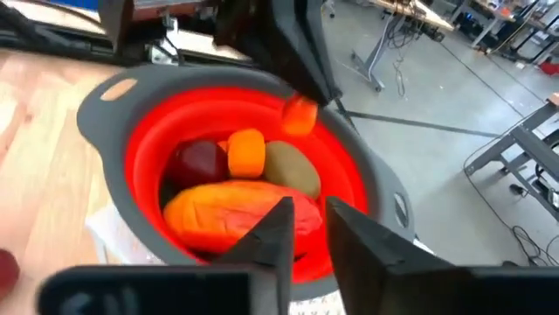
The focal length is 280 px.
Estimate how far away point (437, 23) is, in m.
2.44
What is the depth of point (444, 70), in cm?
423.0
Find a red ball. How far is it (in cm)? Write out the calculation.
Pixel: (196, 164)
Edge pixels: (167, 167), (226, 160)
Apparent size = √((226 − 167)² + (167 − 160)²) = 59 px
Physical size ≈ 4.5 cm
Depth = focal length × physical size ÷ apparent size = 280 × 4.5 ÷ 59 = 21.4 cm
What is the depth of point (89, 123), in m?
0.16
